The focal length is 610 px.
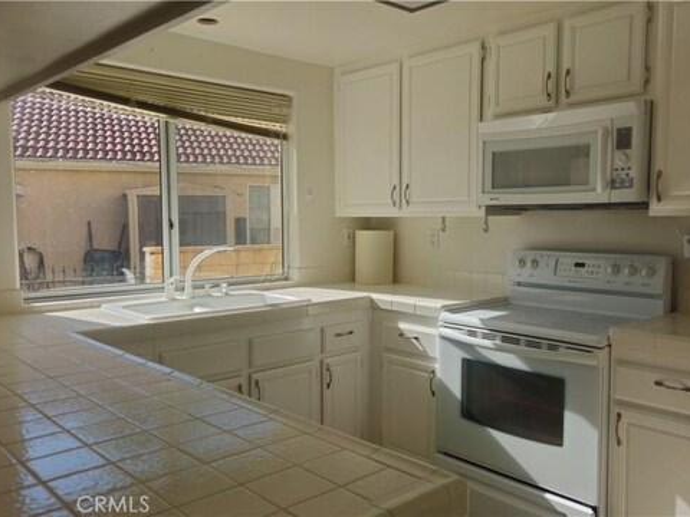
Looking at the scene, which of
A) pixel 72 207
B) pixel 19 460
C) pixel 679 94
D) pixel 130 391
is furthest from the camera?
pixel 72 207

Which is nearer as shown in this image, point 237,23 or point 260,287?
point 237,23

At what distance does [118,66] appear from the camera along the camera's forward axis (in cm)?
278

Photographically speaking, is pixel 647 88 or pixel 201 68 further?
pixel 201 68

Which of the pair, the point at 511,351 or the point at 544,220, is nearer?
the point at 511,351

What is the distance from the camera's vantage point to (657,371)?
2.06 m

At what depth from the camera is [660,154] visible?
2269 millimetres

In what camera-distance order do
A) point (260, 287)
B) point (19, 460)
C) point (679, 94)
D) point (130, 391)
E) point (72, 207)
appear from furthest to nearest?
point (260, 287), point (72, 207), point (679, 94), point (130, 391), point (19, 460)

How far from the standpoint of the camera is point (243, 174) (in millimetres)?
3376

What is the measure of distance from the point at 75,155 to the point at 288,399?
1463mm

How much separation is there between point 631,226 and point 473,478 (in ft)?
4.24

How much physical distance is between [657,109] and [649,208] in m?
0.38

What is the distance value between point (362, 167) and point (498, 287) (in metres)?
1.02

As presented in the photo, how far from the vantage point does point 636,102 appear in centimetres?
229

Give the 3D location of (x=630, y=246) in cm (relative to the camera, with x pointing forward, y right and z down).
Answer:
(265, 125, -5)

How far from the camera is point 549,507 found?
231cm

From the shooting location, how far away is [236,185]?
3.35 m

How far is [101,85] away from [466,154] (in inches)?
67.4

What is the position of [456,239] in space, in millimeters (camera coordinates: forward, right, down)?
(3364, 618, -108)

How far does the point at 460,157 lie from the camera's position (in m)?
2.99

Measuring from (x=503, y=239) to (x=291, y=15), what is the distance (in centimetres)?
150

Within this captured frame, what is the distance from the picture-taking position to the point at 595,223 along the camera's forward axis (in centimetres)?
277

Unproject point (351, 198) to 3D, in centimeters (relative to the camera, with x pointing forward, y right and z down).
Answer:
(357, 4, -35)
